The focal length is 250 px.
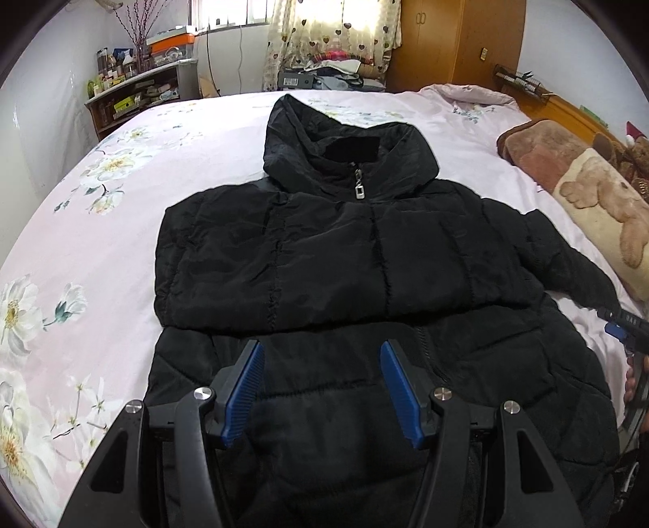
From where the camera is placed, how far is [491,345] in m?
0.18

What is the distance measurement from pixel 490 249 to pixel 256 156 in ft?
1.27

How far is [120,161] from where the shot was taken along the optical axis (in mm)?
373

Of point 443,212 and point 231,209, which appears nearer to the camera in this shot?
point 231,209

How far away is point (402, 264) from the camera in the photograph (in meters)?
0.21

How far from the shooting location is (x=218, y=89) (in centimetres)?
129.2

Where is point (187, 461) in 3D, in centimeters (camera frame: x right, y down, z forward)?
(-3.4, 4.7, 4.5)

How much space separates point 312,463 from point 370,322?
114 millimetres

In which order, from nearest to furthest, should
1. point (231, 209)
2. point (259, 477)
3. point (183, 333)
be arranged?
point (259, 477) → point (183, 333) → point (231, 209)

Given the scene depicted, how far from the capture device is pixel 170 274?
19.2 centimetres

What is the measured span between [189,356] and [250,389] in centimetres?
8.9

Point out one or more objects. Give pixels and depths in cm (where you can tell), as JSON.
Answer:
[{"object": "black hooded puffer jacket", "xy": [324, 260], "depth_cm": 21.2}, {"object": "cluttered shelf", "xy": [137, 89]}, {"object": "wooden headboard", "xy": [568, 109]}, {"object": "pink floral bed", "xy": [101, 252]}]

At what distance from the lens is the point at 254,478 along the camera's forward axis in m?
0.11

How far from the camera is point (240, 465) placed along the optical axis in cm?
11.6

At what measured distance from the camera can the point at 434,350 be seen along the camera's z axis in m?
0.18

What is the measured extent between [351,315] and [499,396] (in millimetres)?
146

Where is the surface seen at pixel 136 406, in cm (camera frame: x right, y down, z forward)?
(-6.5, 4.5, 6.2)

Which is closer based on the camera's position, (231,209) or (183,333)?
(183,333)
